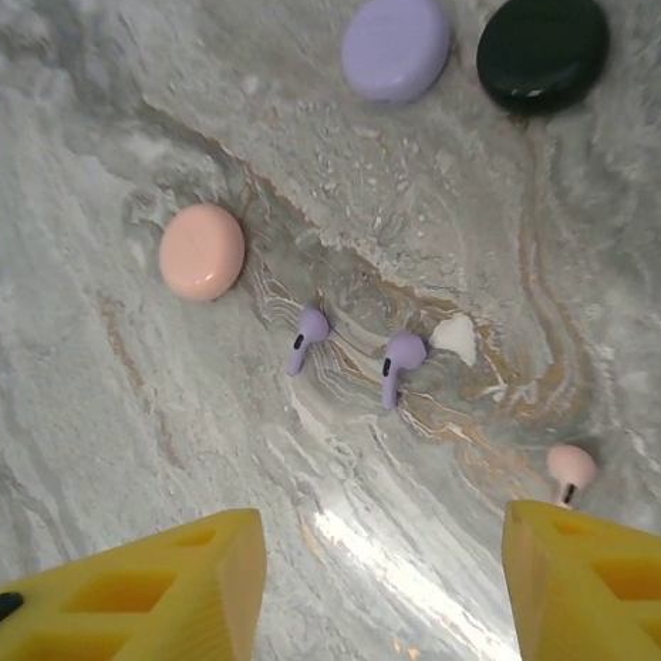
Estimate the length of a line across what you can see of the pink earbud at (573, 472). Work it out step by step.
Real size ≈ 1.6 cm
Edges: (566, 444), (578, 491)
Apparent size = sqrt((578 - 566)^2 + (491 - 444)^2) = 49 px
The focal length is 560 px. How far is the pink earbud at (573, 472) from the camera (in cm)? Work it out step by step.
Distance = focal length * real size / apparent size = 560 * 1.6 / 49 = 18.3 cm
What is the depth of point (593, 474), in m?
0.192
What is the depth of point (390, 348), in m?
0.227
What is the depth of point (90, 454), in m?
0.323
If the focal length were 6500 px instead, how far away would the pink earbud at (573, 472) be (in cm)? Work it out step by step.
Distance = focal length * real size / apparent size = 6500 * 1.6 / 49 = 212.2 cm
